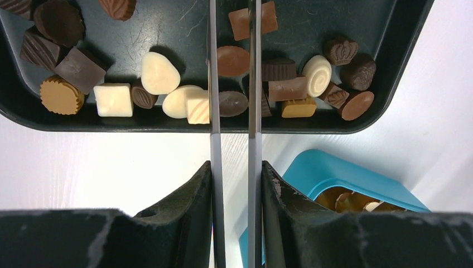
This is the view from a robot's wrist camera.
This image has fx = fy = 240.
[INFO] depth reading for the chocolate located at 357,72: 221 mm
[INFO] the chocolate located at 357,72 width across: 28 mm
